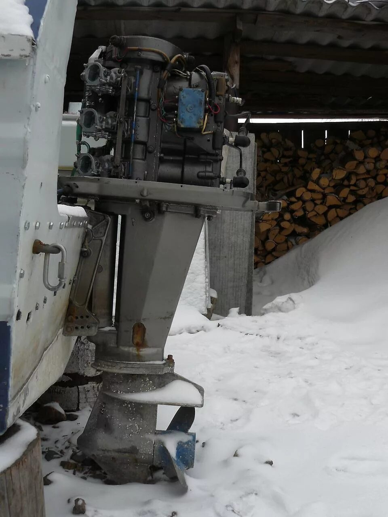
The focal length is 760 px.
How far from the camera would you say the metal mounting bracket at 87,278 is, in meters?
2.027 meters
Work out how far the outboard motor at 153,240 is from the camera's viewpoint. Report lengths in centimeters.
203.5 centimeters
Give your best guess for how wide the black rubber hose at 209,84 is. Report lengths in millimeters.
17 millimeters
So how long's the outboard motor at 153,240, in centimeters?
120.1 centimeters
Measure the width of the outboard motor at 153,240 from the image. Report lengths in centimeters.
52.1 centimeters
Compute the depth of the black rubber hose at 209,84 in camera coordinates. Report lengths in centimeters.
209.6 centimeters
